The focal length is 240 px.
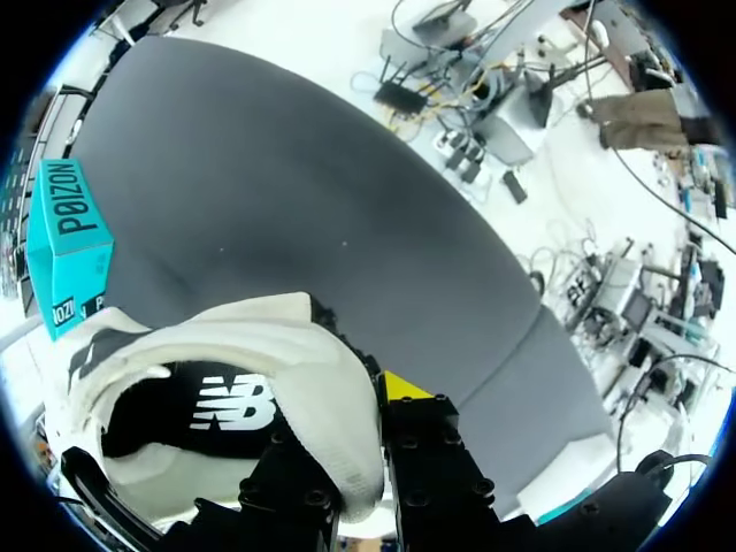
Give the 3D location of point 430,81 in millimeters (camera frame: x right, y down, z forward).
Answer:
(259, -867, 750)

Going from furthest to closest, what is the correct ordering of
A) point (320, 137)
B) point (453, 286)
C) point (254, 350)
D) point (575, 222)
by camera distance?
point (575, 222), point (453, 286), point (320, 137), point (254, 350)

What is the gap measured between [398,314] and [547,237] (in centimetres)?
124.2

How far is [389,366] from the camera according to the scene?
1.082ft

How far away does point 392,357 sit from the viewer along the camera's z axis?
1.071ft

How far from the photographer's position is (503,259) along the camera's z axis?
0.303 m

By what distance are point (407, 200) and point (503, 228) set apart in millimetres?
983

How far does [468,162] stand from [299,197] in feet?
2.690

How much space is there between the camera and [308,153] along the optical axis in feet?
0.851

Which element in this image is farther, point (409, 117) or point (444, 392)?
point (409, 117)

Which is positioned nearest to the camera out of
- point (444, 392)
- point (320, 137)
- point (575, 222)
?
point (320, 137)

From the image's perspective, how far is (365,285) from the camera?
11.84 inches

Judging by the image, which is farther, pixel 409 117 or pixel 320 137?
pixel 409 117

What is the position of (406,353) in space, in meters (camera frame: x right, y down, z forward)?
(0.050, 0.098, 0.326)

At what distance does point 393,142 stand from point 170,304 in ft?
1.333

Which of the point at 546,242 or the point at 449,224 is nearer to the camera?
the point at 449,224

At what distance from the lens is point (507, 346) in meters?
0.337

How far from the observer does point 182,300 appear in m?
0.291

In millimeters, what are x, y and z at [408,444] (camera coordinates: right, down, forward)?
(13, 56, 71)

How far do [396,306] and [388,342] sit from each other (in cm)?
5.2

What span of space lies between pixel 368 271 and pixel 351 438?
23.5 centimetres

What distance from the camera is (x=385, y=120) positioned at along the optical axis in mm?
819

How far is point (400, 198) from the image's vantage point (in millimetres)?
279
